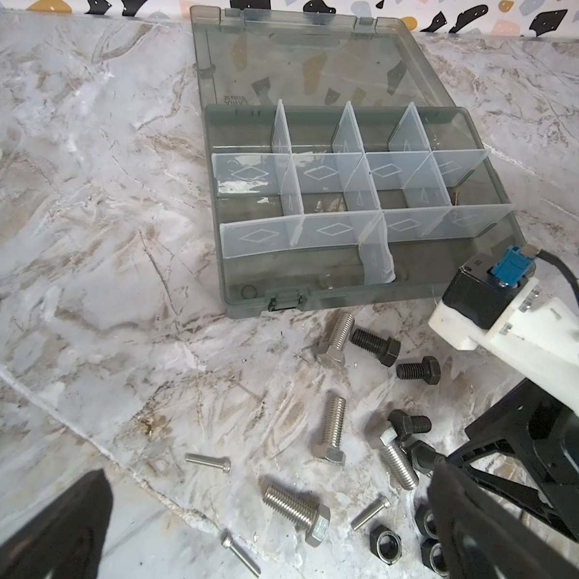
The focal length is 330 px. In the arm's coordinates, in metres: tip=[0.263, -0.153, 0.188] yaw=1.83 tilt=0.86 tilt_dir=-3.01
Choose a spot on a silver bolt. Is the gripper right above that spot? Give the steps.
Silver bolt: at (222, 463)
Going straight down, the gripper lands at: (235, 463)
Gap right in the image ~ -0.011 m
Gap up in the image ~ 0.000 m
Image right, in the arm's axes = (cos(yaw), sin(yaw)) = (cos(1.83), sin(1.83)) = (-0.256, 0.967)
Image up, in the arm's axes = (-sin(yaw), cos(yaw)) = (-0.967, -0.256)
Move = gap right * image right + gap up * image up = -0.011 * (-0.256, 0.967) + 0.000 * (-0.967, -0.256) = (0.003, -0.011) m
Goal = tip + move = (0.263, -0.153) + (0.003, -0.011) = (0.266, -0.164) m
Length of the move = sqrt(0.003**2 + (-0.011)**2) = 0.011 m
Lined up (within 0.02 m)? 0.011 < 0.02, so yes
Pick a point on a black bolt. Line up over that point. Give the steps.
Black bolt: at (424, 370)
Going straight down, the gripper lands at: (235, 463)
Gap right in the image ~ 0.167 m
Gap up in the image ~ 0.069 m
Image right, in the arm's axes = (cos(yaw), sin(yaw)) = (cos(1.83), sin(1.83)) = (-0.256, 0.967)
Image up, in the arm's axes = (-sin(yaw), cos(yaw)) = (-0.967, -0.256)
Move = gap right * image right + gap up * image up = 0.167 * (-0.256, 0.967) + 0.069 * (-0.967, -0.256) = (-0.109, 0.144) m
Goal = tip + move = (0.263, -0.153) + (-0.109, 0.144) = (0.154, -0.009) m
Length of the move = sqrt((-0.109)**2 + 0.144**2) = 0.181 m
Lined up to begin with (within 0.02 m)? 0.181 >= 0.02, so no
